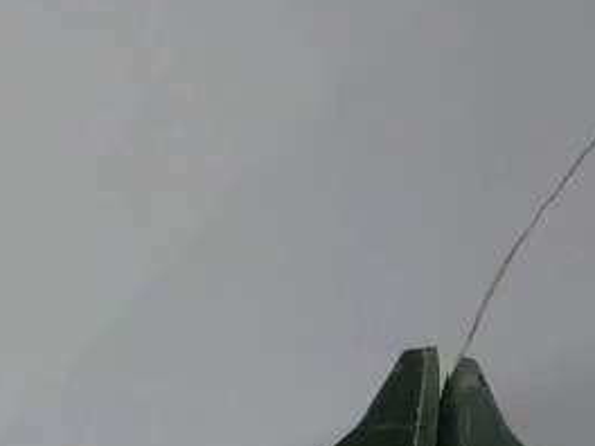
Q1. Is the spot at pixel (384, 136) less than 30 cm away from where the picture was taken? Yes or no?
A1. no

Q2. At what distance from the camera does the spot at pixel (478, 75) appear (cm)? Round it. Use a full sentence.
A2. The estimated depth of the spot at pixel (478, 75) from the camera is 72 cm.

Q3. Camera-to-spot at pixel (321, 143) range (cm)? Round it. Use a full sentence.
A3. The spot at pixel (321, 143) appears at a camera distance of 74 cm.

Q4. What's the distance to the spot at pixel (285, 66) from the camera position (cm)? Round it. Use a full sentence.
A4. The spot at pixel (285, 66) lies at roughly 73 cm from the camera.

Q5. If I drew a straight line from the spot at pixel (285, 66) to the spot at pixel (478, 75), how long would it be (cm)? Round it. Use a full sentence.
A5. Measured in 3D, the distance from the spot at pixel (285, 66) to the spot at pixel (478, 75) is 16 cm.

Q6. For this image, determine the depth of the spot at pixel (170, 55). [cm] Round it. Use a full sentence.
A6. The spot at pixel (170, 55) has a depth from the camera of 73 cm.

Q7. Need depth of the spot at pixel (52, 1) from the camera. [cm] Round it. Use a full sentence.
A7. In this image, the depth of the spot at pixel (52, 1) is roughly 72 cm.

Q8. I'd like the distance from the camera to the spot at pixel (332, 420). [cm] Round it. Use a full sentence.
A8. The camera's distance to the spot at pixel (332, 420) comes out to 80 cm.

